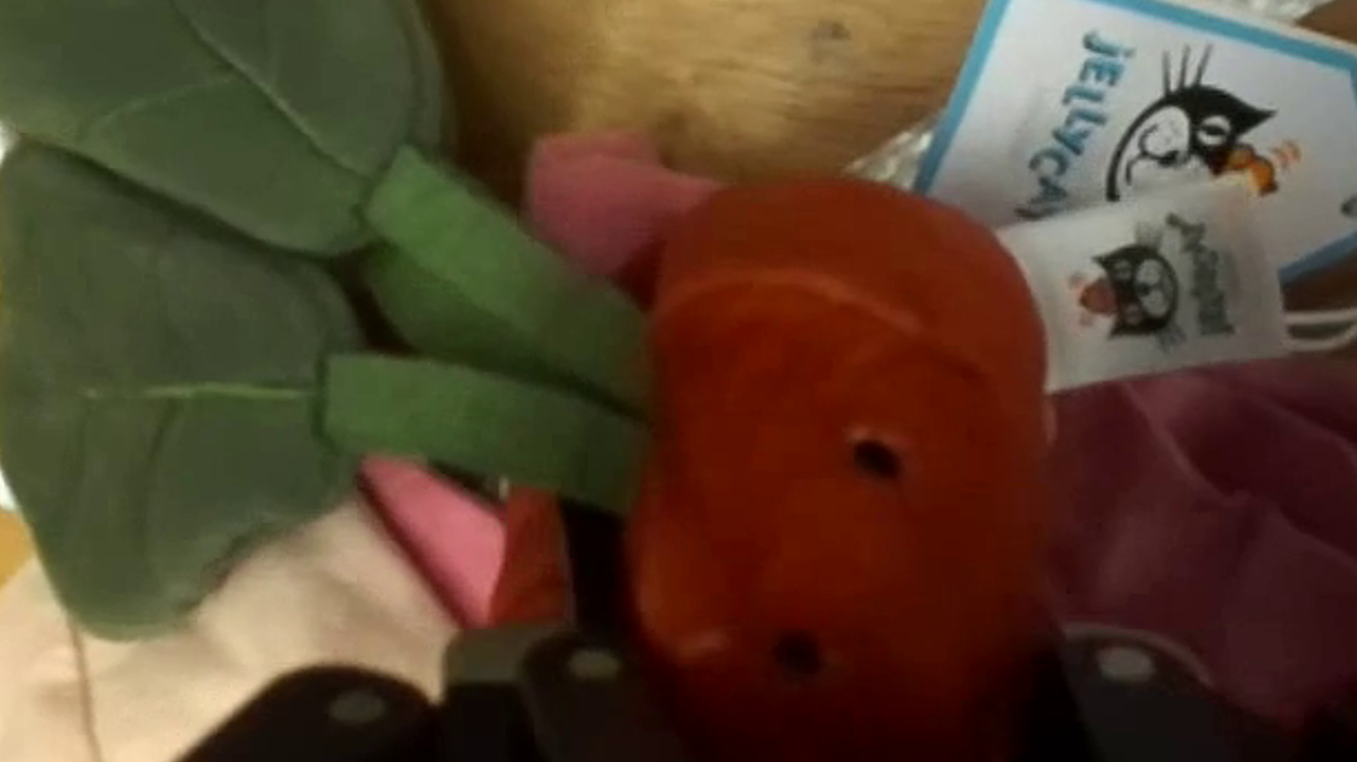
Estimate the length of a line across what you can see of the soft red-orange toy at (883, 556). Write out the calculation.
Physical size ≈ 3.5 cm
Opposite edges: (628, 561), (1043, 554)
Apparent size = √((1043 − 628)² + (561 − 554)²) = 415 px
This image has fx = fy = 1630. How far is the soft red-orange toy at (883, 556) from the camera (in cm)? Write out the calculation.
Distance = focal length × physical size ÷ apparent size = 1630 × 3.5 ÷ 415 = 13.7 cm
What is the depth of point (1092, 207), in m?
0.169
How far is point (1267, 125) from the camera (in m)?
0.174
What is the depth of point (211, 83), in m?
0.162
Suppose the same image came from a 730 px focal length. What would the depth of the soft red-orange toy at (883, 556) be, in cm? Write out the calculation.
Distance = focal length × physical size ÷ apparent size = 730 × 3.5 ÷ 415 = 6.2 cm
